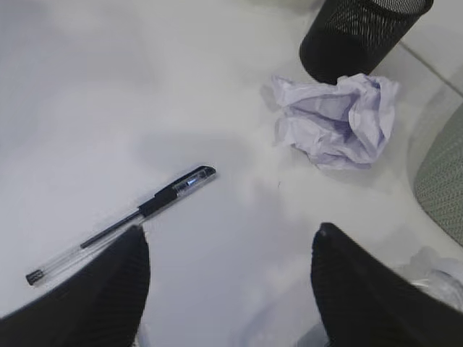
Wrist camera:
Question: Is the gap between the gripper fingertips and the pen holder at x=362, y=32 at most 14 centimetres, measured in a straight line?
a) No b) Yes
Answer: a) No

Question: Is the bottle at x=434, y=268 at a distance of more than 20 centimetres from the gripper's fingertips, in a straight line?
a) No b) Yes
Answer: b) Yes

